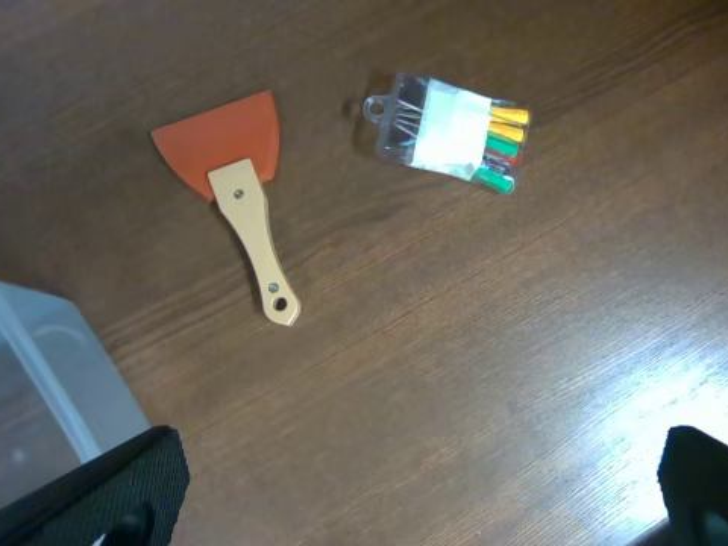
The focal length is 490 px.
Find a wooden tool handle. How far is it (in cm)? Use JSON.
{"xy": [240, 196], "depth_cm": 37.0}
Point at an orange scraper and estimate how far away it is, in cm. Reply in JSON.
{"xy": [219, 146], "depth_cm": 38.5}
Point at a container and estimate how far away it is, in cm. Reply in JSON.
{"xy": [14, 433], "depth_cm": 35.7}
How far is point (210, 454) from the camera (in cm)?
36.2
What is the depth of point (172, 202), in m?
0.384
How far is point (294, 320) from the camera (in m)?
0.370
